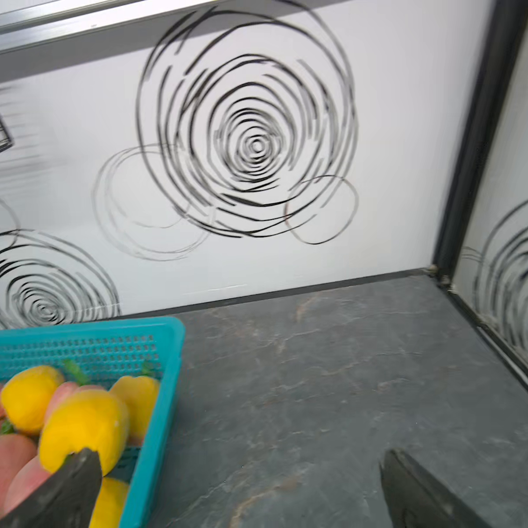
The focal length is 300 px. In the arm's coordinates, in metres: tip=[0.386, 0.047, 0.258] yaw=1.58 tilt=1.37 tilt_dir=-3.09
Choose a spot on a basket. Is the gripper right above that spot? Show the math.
Basket: at (173, 365)
Where the gripper would land: below the image
Offset right in the image ≈ -0.115 m
Offset up in the image ≈ 0.145 m
Image right, in the arm's axes = (cos(yaw), sin(yaw)) = (cos(1.58), sin(1.58)) = (-0.009, 1.000)
Image up, in the arm's axes = (-sin(yaw), cos(yaw)) = (-1.000, -0.009)
Move = offset right × image right + offset up × image up = -0.115 × (-0.009, 1.000) + 0.145 × (-1.000, -0.009) = (-0.144, -0.116) m
Target = tip + move = (0.386, 0.047) + (-0.144, -0.116) = (0.242, -0.069) m
Distance to move = √((-0.144)² + (-0.116)²) = 0.185 m
Lined up (within 0.02 m)? 0.185 ≥ 0.02, so no
